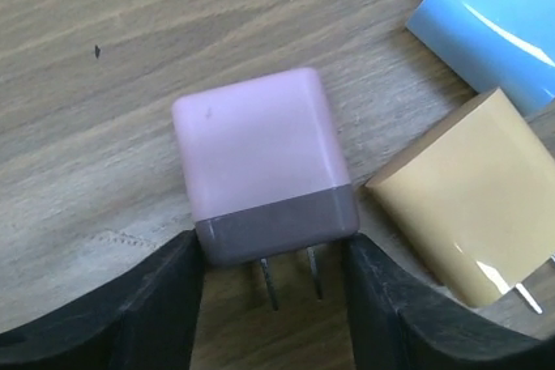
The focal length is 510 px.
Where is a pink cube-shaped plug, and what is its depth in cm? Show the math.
Location: (268, 183)
Edges: (243, 82), (284, 251)
Size in the image = sqrt((284 - 243)^2 + (251 - 82)^2) = 174 px
Real size: about 4.3 cm
Depth = focal length * real size / size in the image = 510 * 4.3 / 174 = 12.6 cm
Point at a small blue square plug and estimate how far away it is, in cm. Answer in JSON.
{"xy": [523, 11], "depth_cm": 12.6}
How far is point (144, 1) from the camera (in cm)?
15.2
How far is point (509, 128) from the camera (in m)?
0.13
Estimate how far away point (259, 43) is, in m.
0.15
